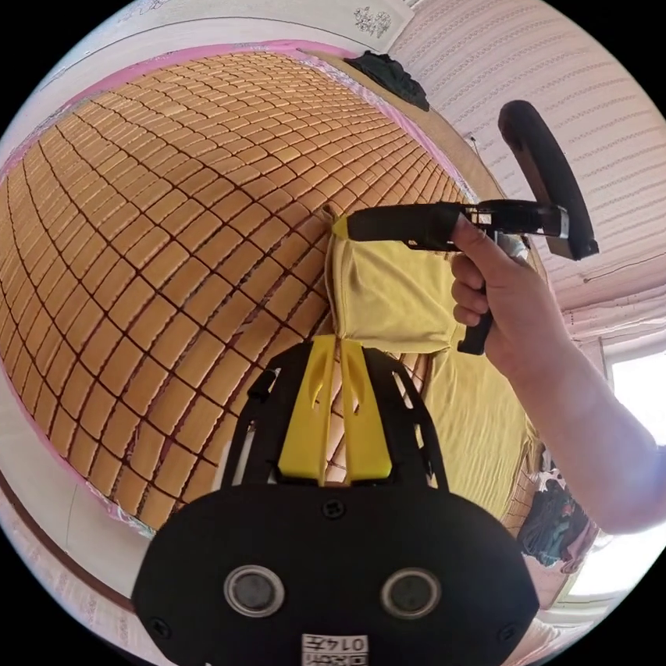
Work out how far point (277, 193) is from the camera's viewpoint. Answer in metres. 0.232
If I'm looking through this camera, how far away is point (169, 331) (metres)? 0.159
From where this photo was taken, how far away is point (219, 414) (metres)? 0.168
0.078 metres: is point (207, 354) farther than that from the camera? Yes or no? yes
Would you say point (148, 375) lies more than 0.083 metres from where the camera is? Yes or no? yes
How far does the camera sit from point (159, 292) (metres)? 0.159
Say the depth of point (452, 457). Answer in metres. 0.304
